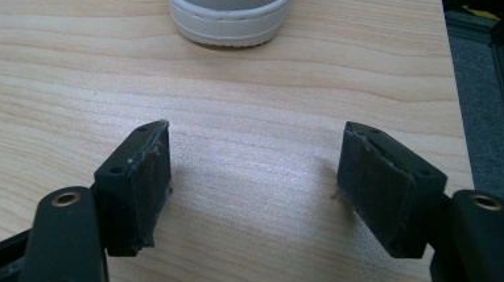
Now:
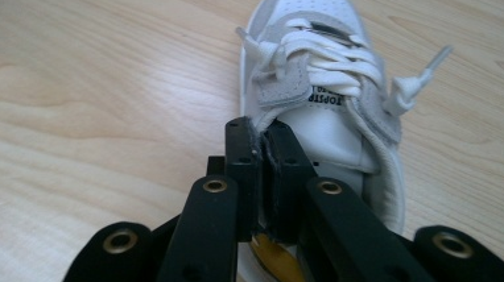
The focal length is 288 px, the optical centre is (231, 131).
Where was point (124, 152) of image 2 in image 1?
[13, 0]
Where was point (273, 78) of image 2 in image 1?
out of view
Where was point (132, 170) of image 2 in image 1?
[23, 11]
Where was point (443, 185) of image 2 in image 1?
out of view
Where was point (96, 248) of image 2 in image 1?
on the gripper
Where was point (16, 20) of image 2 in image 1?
out of view
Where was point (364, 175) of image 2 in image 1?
out of view
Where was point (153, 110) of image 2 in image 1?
out of view
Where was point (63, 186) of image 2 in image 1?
out of view
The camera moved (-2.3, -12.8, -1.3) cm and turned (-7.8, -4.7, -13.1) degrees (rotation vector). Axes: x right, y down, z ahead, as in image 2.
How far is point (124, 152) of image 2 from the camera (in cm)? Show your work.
In image 1: (13, 0)
Lens distortion: small
Without the rotation = (13, 0) rotated by (7.8, 4.7, 13.1) degrees = (71, -88)
Disparity in y = -88 − 152 = -240 px
Pixels from centre = -88 − 131 = -219 px
Depth = (focal length × move down − pixels from centre × move ahead) / disparity = (288 × (-12.8) − (-219) × (-1.3)) / (-240) = (-3686.4 − 284.7) / (-240) = -3971.1 / (-240) = 16.5 cm
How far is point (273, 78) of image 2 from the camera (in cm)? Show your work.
In image 1: out of view, so can't triangulate
Depth by eye ≈ 10.7 cm
